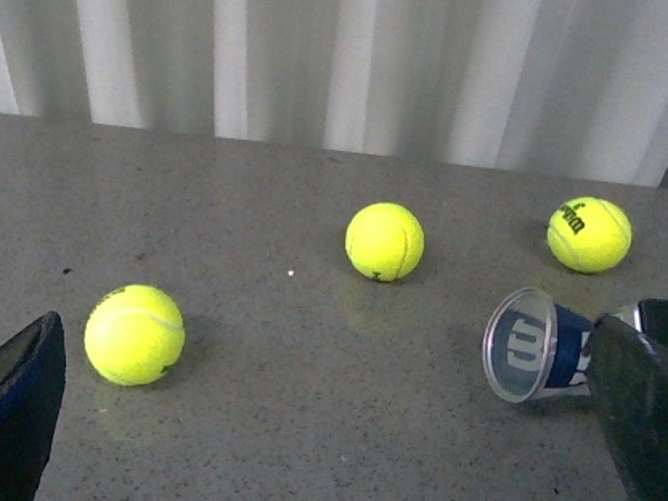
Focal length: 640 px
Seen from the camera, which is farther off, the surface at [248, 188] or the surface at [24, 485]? the surface at [248, 188]
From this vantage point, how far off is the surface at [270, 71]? approximately 71.5 cm
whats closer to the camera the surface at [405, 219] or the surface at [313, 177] the surface at [405, 219]
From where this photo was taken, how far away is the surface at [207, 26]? approximately 69.0 cm
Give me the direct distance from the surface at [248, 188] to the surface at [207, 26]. approximately 19.1 cm
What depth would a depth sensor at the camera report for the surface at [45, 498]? approximately 36.4 cm
